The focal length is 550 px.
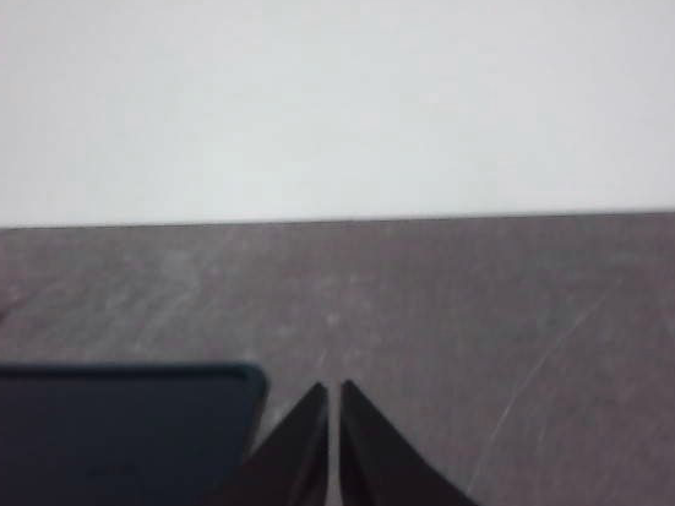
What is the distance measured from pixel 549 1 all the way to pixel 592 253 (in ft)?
0.926

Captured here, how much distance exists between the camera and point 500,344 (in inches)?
17.26

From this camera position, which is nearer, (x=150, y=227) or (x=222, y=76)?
(x=222, y=76)

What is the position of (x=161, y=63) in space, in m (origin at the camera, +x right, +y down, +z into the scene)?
(-0.214, -0.230, 0.676)

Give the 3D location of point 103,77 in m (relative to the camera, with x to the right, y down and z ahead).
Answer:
(-0.288, -0.216, 0.686)

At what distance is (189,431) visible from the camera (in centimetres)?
35.3

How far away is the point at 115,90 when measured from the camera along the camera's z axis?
691 millimetres

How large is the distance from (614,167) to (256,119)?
0.445 metres

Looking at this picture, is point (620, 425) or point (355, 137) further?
point (355, 137)

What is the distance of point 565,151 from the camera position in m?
0.685

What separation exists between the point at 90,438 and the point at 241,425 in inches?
3.86

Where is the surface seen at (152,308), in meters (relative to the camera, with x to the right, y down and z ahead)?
(-0.177, 0.053, 0.525)

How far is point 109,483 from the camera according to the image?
0.315 meters

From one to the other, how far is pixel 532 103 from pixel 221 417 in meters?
0.518

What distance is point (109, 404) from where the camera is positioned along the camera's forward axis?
38.5 cm

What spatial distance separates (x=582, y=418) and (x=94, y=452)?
30.8 cm

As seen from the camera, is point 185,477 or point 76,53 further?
point 76,53

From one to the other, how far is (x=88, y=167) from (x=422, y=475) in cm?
74.8

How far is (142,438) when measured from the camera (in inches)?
13.80

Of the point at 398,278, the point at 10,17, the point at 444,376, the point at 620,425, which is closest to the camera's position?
the point at 620,425

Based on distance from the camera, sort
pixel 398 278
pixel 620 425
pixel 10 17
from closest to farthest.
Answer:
pixel 620 425 < pixel 398 278 < pixel 10 17

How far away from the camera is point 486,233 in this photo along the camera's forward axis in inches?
26.30

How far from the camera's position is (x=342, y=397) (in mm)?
114
